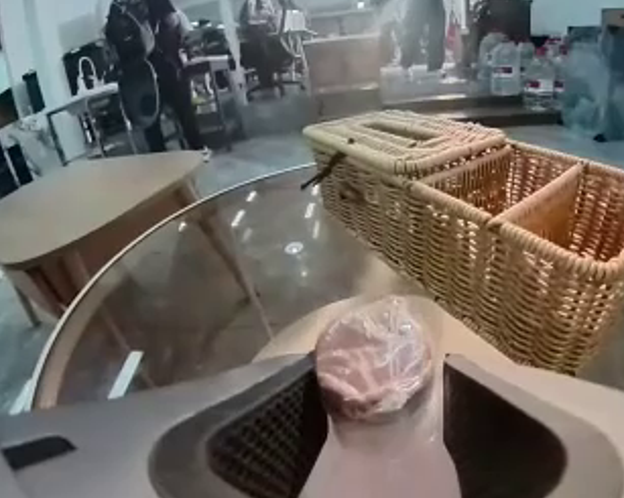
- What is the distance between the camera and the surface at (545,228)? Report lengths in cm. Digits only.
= 16.9
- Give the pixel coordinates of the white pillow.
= No white pillow in view.
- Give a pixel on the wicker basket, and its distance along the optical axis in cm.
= (494,228), 13.8 cm
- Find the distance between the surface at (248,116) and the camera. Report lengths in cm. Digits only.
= 296.8
